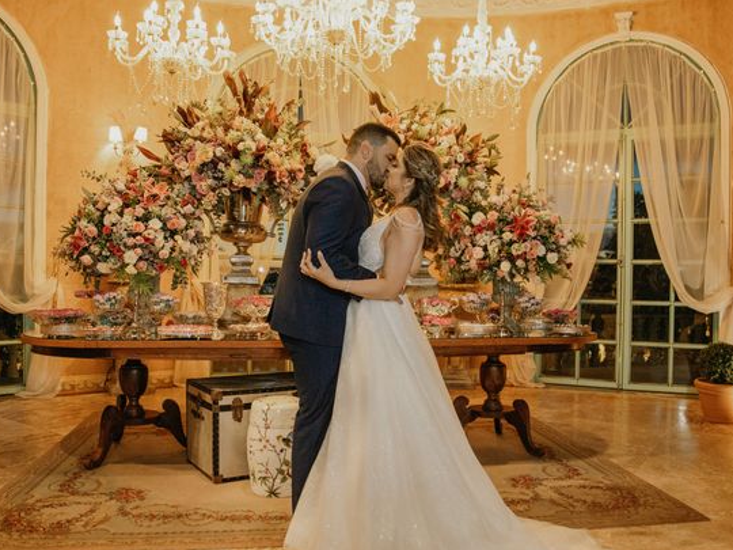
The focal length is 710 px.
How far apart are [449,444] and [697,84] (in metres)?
5.60

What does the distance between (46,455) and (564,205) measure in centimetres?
529

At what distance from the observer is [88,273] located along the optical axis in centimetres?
404

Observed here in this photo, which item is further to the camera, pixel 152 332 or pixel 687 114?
pixel 687 114

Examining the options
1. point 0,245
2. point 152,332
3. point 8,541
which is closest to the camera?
point 8,541

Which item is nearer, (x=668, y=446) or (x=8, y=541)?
(x=8, y=541)

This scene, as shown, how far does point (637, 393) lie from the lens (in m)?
6.96

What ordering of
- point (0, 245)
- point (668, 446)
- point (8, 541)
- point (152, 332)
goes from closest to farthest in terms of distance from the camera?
point (8, 541), point (152, 332), point (668, 446), point (0, 245)

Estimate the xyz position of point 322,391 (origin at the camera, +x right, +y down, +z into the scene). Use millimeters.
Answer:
(-176, 466, 2826)

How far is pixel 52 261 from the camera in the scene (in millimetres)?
6514

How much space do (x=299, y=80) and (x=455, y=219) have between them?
360cm

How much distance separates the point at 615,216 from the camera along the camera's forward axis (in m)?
7.25

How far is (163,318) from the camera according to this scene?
14.1 feet

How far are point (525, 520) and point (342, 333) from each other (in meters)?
1.18

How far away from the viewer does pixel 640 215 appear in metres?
7.17

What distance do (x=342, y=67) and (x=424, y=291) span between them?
3.85 m

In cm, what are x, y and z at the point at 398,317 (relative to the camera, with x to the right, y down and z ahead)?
(13, 17, 282)

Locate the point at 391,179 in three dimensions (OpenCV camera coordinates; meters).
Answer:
(0.10, -0.39, 2.93)

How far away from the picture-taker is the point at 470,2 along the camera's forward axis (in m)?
7.60

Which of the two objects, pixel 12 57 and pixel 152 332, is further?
pixel 12 57

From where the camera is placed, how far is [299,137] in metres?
4.29

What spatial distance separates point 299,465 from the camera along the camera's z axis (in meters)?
2.87

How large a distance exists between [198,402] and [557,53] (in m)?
5.33
